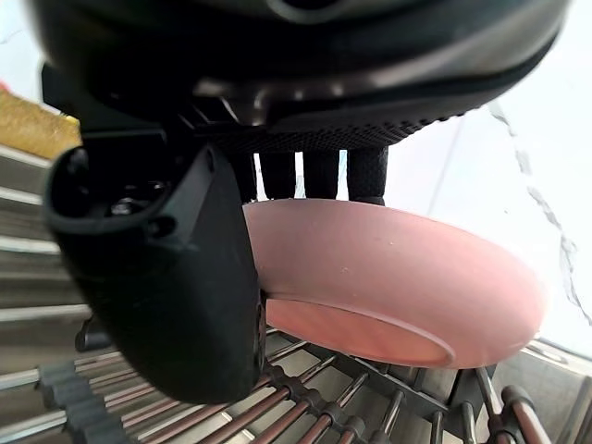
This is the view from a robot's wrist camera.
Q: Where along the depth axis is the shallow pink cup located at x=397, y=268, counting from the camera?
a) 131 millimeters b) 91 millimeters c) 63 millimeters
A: b)
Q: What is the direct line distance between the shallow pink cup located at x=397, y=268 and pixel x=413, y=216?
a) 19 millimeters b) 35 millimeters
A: a)
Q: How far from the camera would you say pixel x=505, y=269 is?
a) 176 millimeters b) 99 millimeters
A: b)
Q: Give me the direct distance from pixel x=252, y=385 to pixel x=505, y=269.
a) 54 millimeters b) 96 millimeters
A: b)
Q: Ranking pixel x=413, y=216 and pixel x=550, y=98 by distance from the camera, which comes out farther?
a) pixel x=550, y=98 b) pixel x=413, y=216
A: a)
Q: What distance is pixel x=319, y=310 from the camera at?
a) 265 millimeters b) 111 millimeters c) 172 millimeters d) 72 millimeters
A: c)
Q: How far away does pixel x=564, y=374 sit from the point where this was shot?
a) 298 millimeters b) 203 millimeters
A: b)
